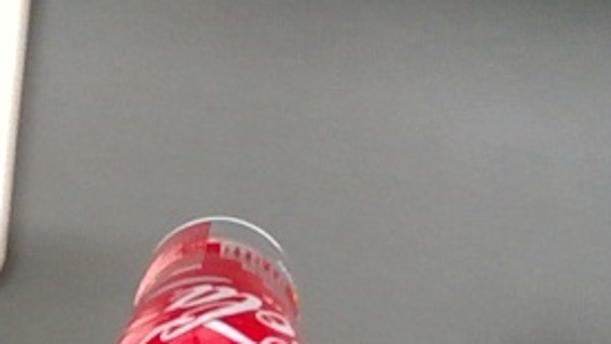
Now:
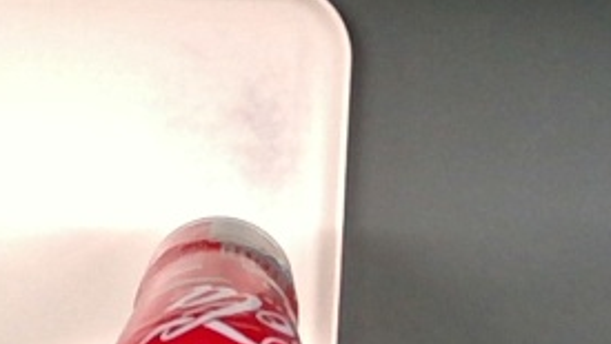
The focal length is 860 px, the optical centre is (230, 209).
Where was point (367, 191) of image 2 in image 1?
[41, 53]
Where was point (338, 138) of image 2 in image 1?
[22, 13]
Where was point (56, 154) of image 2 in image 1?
out of view
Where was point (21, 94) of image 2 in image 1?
out of view
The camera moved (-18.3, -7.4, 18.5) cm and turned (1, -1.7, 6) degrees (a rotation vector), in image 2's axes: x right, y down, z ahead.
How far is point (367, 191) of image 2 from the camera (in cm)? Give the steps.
In image 1: (41, 53)
Lens distortion: small
With the camera's turn undone = (41, 53) rotated by (-1, 1.7, -6) degrees = (54, 88)
Shift in x = 54 − 367 = -313 px
Pixels from centre = 54 − 230 = -176 px
Depth = (focal length × move right − pixels from centre × move ahead) ÷ shift = (860 × (-18.3) − (-176) × 18.5) ÷ (-313) = (-15738 − (-3256)) ÷ (-313) = -12482 ÷ (-313) = 39.9 cm
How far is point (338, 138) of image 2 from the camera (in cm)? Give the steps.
In image 1: (22, 13)
Lens distortion: small
With the camera's turn undone = (22, 13) rotated by (-1, 1.7, -6) degrees = (31, 51)
Shift in x = 31 − 338 = -307 px
Pixels from centre = 31 − 230 = -199 px
Depth = (focal length × move right − pixels from centre × move ahead) ÷ shift = (860 × (-18.3) − (-199) × 18.5) ÷ (-307) = (-15738 − (-3681.5)) ÷ (-307) = -12056.5 ÷ (-307) = 39.3 cm
